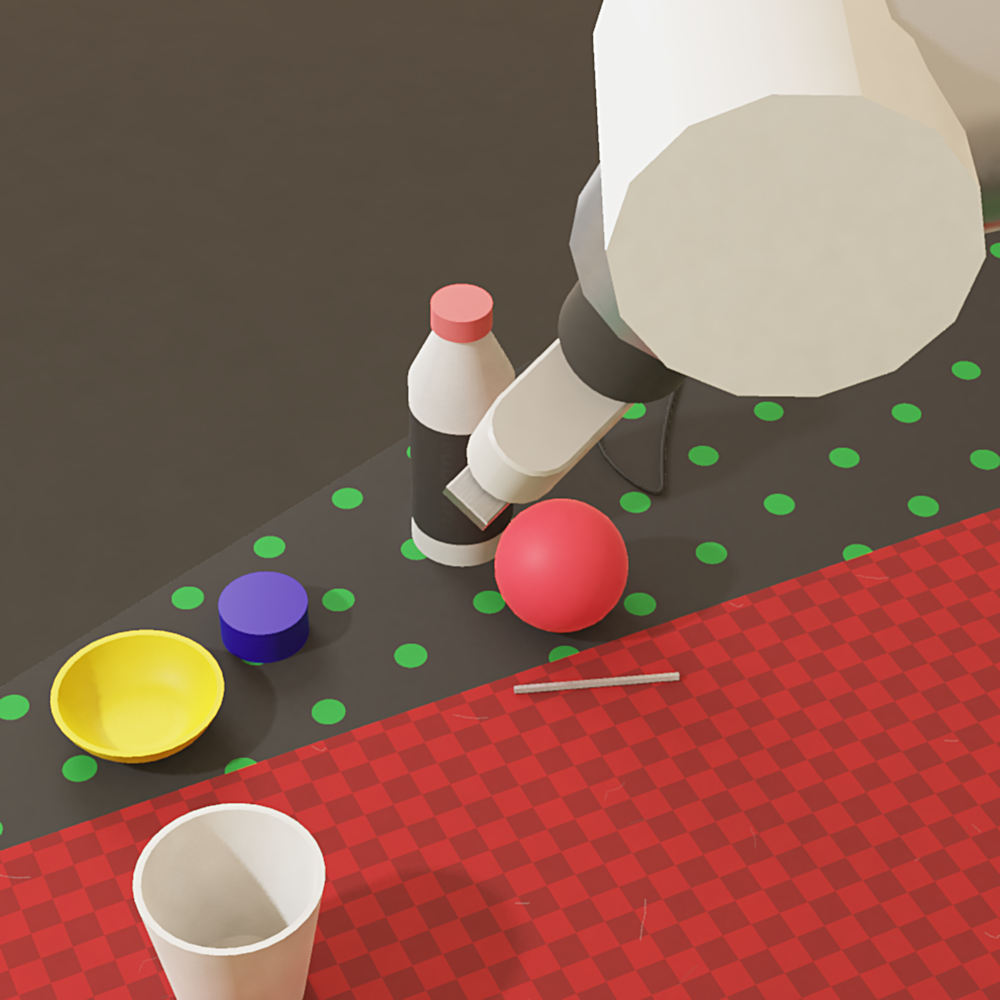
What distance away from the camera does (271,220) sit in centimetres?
301.2

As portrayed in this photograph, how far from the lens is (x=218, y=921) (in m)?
1.032

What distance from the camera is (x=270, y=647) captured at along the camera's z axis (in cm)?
116.1

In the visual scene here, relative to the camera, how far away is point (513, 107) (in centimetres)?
321.1

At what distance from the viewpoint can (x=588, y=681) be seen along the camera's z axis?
3.791 feet

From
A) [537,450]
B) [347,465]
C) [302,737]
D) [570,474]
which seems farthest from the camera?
[347,465]

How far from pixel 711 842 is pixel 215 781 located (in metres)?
0.236

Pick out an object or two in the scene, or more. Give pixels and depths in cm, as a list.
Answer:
- bottle (449, 419): 115.4 cm
- cup (232, 903): 102.9 cm

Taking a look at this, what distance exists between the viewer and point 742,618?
1.194m

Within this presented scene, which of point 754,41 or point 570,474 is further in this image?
point 570,474

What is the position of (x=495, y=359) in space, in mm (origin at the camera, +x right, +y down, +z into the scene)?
(-2, -69, 1151)

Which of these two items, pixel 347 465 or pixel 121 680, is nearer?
pixel 121 680

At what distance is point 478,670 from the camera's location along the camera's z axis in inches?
45.90

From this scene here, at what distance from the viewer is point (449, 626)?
1.188m

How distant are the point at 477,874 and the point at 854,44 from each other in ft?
1.920

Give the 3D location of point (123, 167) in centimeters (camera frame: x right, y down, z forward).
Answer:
(-49.8, -44.0, 309.7)

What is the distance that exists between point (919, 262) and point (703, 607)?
629 mm

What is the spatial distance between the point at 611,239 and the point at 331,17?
113.70 inches
